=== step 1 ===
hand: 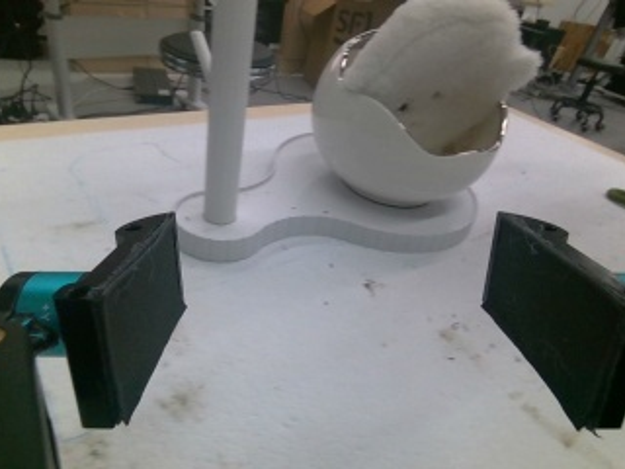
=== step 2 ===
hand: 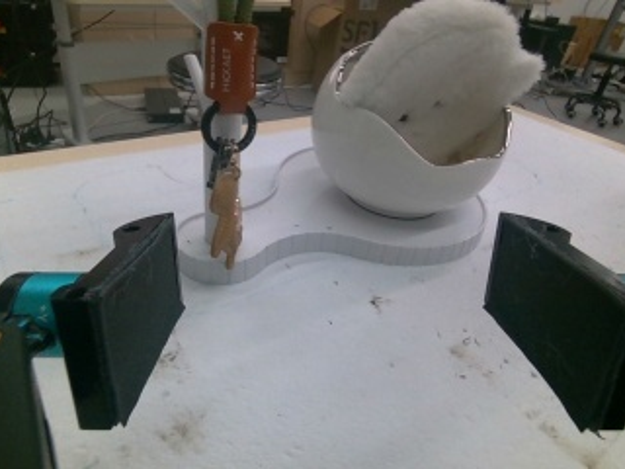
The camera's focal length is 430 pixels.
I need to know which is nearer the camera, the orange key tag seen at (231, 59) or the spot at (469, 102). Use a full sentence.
Of the orange key tag seen at (231, 59) and the spot at (469, 102), the camera is closer to the orange key tag seen at (231, 59).
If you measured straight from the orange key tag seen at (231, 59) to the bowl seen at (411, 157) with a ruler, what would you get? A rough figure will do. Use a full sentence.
Between the orange key tag seen at (231, 59) and the bowl seen at (411, 157), the distance is 5 inches.
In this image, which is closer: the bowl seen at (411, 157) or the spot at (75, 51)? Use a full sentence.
Between the bowl seen at (411, 157) and the spot at (75, 51), the one more in the foreground is the bowl seen at (411, 157).
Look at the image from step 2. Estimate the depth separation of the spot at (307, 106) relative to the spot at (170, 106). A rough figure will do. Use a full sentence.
Compared with the spot at (170, 106), the spot at (307, 106) is farther from the lens by 17 inches.
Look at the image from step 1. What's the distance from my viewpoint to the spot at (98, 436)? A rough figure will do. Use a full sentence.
Looking through the camera, the spot at (98, 436) is about 6 inches away.
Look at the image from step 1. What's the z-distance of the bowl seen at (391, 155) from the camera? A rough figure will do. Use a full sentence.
The bowl seen at (391, 155) has a depth from the camera of 10 inches.
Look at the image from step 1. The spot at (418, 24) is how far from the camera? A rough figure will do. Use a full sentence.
The spot at (418, 24) has a depth from the camera of 9 inches.
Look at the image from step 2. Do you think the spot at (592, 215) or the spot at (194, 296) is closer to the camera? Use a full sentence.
Of the two, the spot at (592, 215) and the spot at (194, 296), the one nearest the camera is the spot at (194, 296).
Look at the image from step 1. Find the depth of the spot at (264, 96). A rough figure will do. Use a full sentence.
The estimated depth of the spot at (264, 96) from the camera is 95 inches.
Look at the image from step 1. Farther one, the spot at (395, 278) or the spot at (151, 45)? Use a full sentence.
Between the spot at (395, 278) and the spot at (151, 45), the more distant from the lens is the spot at (151, 45).
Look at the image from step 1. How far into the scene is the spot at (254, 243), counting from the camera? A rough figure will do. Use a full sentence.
The depth of the spot at (254, 243) is 10 inches.
